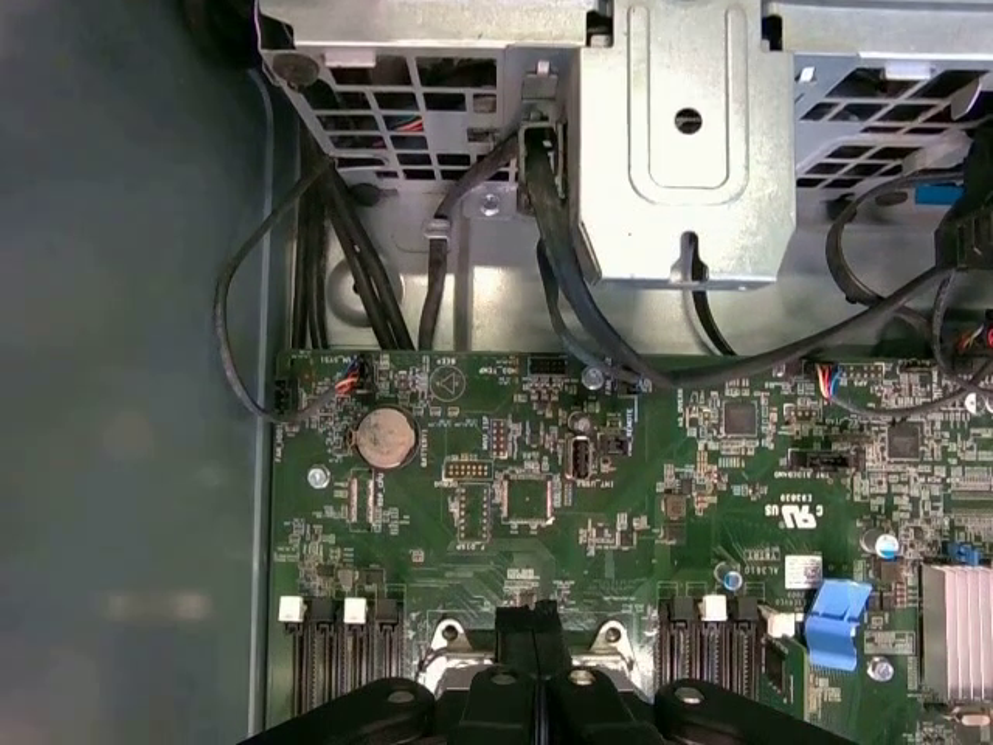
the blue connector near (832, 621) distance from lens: 20.7 cm
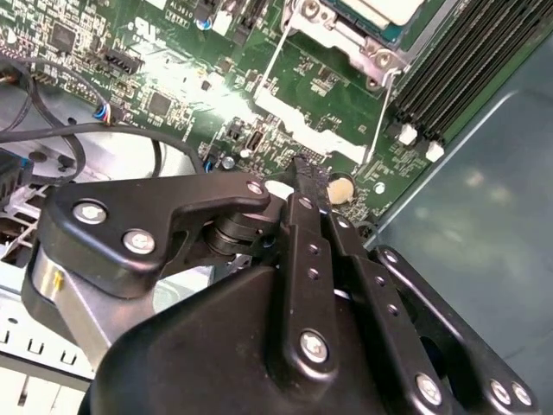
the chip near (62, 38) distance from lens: 18.3 cm
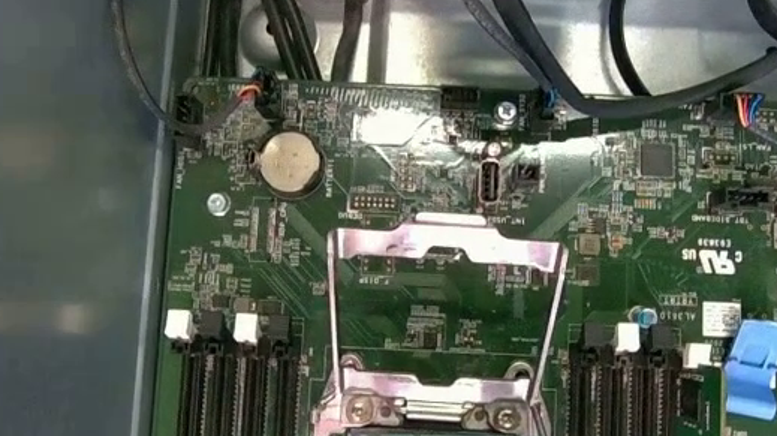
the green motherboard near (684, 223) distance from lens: 19.8 cm
